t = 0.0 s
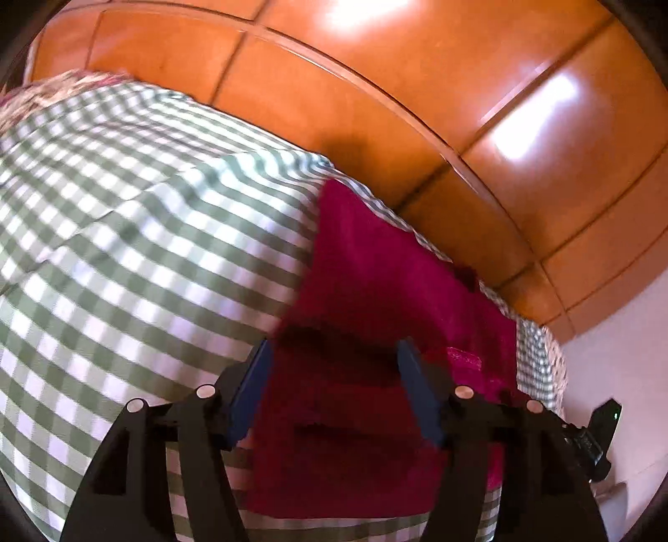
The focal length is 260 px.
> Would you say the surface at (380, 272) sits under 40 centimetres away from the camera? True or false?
true
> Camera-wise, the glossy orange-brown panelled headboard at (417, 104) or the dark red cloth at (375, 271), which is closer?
dark red cloth
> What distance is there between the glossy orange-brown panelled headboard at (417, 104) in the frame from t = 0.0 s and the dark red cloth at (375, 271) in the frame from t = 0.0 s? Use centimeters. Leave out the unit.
27.6
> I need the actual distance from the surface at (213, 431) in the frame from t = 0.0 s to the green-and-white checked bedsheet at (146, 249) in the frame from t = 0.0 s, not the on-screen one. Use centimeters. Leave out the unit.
13.9
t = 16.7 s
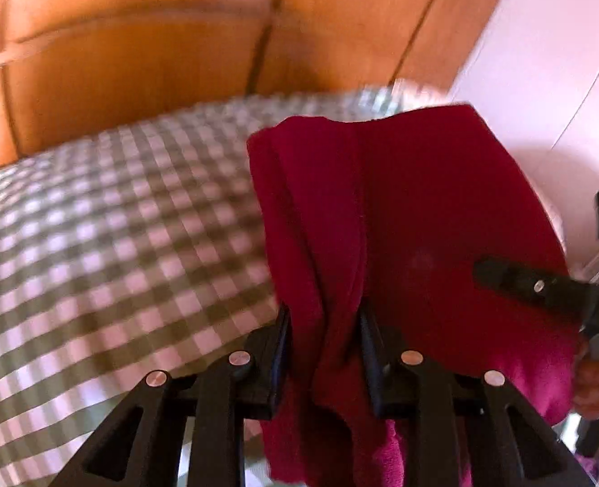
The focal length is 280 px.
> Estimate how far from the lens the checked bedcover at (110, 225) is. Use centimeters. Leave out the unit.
18.6
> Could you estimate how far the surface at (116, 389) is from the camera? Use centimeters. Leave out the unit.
12.2
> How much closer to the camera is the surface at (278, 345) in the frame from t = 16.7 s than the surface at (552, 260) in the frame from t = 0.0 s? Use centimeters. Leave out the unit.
39.1
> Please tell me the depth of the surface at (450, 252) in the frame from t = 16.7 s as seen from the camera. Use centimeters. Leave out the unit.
14.5
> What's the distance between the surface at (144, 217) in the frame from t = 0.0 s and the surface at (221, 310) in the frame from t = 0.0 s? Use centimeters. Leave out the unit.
8.9
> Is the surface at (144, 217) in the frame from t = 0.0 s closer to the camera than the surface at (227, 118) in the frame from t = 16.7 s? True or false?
true
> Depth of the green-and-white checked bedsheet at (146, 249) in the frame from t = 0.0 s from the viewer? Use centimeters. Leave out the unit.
14.1
